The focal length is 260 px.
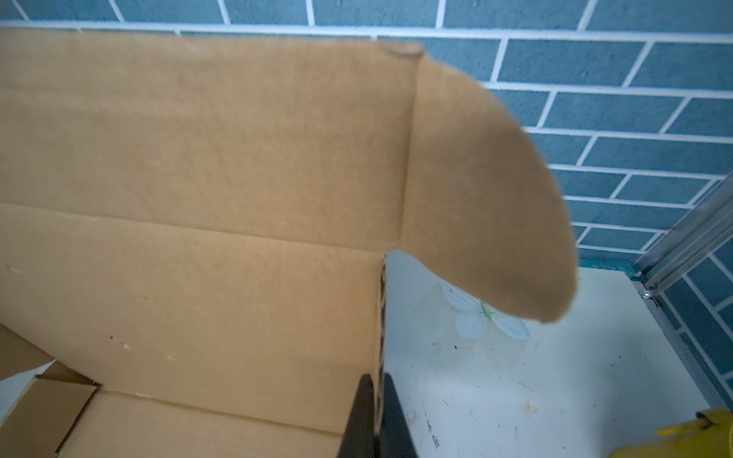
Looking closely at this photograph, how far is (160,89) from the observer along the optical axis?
0.059 meters

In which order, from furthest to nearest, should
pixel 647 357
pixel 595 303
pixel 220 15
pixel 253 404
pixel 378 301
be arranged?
pixel 595 303 > pixel 647 357 > pixel 220 15 > pixel 253 404 > pixel 378 301

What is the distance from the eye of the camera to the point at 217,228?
0.280 feet

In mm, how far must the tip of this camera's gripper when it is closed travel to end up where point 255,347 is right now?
76

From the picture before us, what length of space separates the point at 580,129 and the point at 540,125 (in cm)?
4.4

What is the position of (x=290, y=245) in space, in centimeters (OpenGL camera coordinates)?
(-2.8, -0.2, -8.7)

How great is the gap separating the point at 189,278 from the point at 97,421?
23.9cm

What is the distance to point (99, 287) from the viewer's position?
12.2 centimetres

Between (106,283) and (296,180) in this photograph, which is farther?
(106,283)

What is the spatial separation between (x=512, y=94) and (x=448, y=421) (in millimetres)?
326

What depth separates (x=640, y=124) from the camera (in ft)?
0.918

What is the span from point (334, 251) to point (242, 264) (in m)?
0.038

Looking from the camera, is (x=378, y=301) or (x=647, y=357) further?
(x=647, y=357)

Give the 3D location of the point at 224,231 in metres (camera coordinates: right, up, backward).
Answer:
(-0.049, 0.002, -0.086)

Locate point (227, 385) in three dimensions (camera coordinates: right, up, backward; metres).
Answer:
(-0.102, -0.096, -0.181)

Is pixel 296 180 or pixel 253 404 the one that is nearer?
pixel 296 180

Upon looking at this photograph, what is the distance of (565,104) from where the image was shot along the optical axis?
0.911 feet

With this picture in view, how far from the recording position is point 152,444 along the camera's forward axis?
21.4cm

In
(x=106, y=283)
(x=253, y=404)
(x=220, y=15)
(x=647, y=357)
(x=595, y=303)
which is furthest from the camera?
(x=595, y=303)

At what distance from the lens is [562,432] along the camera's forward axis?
25.1 centimetres

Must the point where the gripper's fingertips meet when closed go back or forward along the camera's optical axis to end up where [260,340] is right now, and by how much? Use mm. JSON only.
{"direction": "forward", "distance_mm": 39}

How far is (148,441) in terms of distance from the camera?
21.6cm

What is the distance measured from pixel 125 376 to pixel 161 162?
225 millimetres

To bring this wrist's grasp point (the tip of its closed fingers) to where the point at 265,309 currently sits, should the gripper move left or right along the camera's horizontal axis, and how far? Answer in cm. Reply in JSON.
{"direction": "left", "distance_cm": 4.7}

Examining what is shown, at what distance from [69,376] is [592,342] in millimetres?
526

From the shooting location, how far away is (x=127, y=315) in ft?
0.448

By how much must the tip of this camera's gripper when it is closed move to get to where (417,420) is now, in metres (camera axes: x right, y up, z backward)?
(0.045, -0.118, -0.164)
